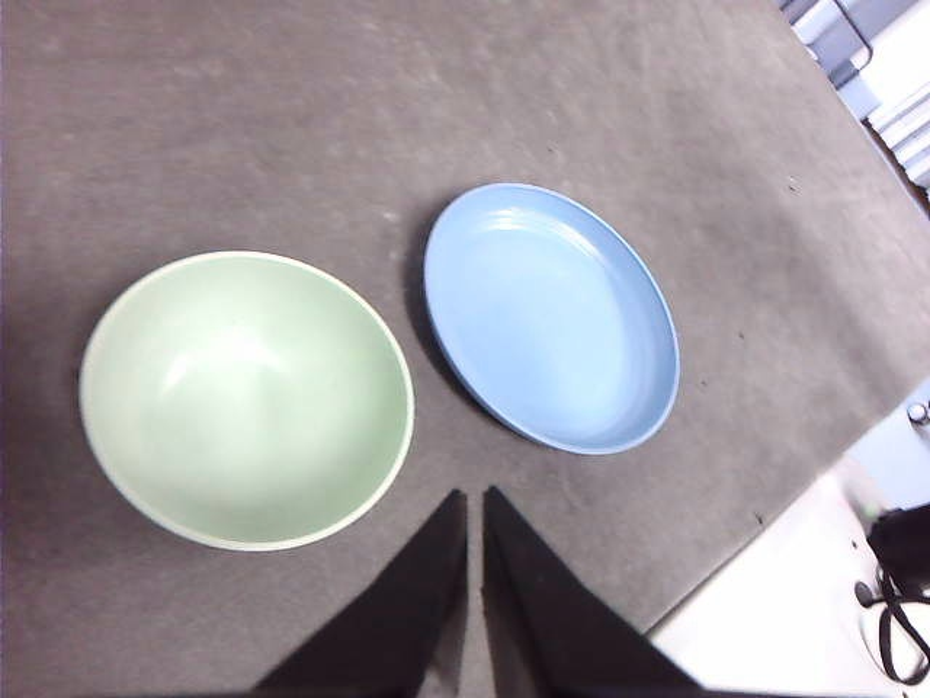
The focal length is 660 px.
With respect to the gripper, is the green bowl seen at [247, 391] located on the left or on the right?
left

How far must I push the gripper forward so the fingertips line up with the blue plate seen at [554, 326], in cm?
32.3 centimetres

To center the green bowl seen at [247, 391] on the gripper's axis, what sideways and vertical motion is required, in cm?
left 11.6 centimetres, down 6.6 centimetres

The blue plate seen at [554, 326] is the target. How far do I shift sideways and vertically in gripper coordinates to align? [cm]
right 5.3 centimetres, down 7.2 centimetres

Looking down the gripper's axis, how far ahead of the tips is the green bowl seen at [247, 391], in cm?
20.0 centimetres

